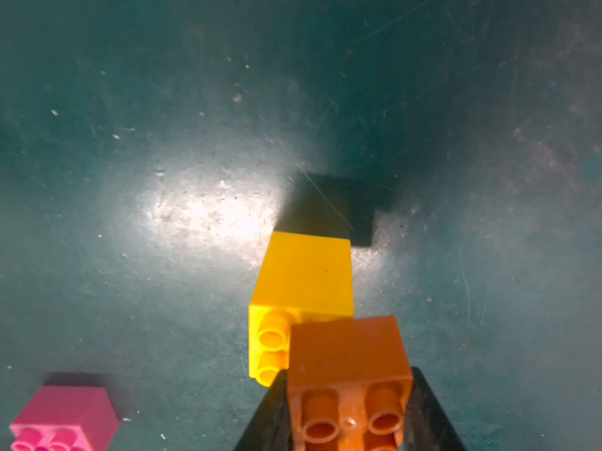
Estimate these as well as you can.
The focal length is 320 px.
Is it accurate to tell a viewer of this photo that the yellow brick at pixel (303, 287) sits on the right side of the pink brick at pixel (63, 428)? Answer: Yes.
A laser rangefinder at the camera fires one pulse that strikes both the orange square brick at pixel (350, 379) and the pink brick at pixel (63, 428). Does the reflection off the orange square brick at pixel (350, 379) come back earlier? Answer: Yes.
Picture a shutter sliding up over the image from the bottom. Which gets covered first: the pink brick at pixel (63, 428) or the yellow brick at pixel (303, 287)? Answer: The pink brick.
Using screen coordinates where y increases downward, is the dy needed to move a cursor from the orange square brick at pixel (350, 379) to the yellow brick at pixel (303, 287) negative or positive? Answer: Negative.
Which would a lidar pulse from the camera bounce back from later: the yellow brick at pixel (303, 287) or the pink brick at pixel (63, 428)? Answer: The pink brick.
